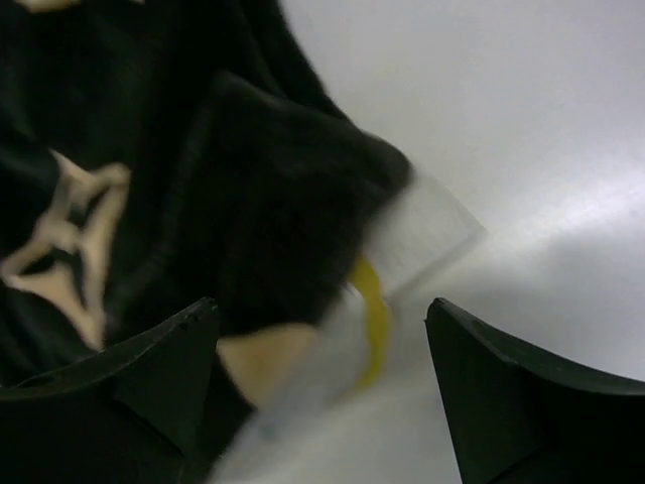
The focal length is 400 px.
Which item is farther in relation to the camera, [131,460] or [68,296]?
[68,296]

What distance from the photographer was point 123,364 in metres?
0.085

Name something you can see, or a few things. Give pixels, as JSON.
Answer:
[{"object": "pillowcase", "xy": [252, 193]}]

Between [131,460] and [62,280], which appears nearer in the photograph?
[131,460]

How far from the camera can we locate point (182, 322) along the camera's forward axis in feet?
0.377

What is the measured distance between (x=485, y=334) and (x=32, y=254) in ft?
1.029

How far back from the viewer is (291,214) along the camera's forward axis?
0.725 ft

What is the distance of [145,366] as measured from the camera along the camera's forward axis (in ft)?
0.288

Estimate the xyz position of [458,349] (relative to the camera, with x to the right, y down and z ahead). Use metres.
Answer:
(0.038, 0.030, 0.113)

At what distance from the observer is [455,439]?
4.56 inches

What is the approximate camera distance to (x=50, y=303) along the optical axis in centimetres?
27.7

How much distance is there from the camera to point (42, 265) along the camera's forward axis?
28.3 centimetres

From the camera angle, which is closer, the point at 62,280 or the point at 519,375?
the point at 519,375

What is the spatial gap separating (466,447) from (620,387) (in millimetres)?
56

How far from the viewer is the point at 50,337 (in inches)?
10.72

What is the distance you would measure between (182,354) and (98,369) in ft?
0.093

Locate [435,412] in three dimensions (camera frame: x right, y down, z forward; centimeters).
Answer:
(7.0, 10.7, 24.9)
